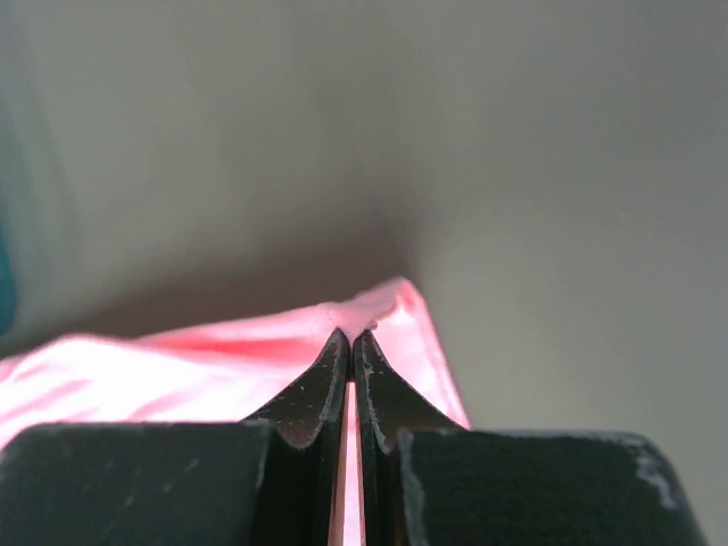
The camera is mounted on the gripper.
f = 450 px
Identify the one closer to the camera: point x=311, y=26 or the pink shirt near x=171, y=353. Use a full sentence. Of point x=311, y=26 and the pink shirt near x=171, y=353, the shallower in depth is point x=311, y=26.
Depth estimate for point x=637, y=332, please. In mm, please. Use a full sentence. From the viewpoint of this photo, point x=637, y=332 is 215 millimetres away.
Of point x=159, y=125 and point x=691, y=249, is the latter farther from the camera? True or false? False.
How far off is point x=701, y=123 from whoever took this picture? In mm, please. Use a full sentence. The z-distance from the camera to point x=701, y=123 is 191 millimetres.
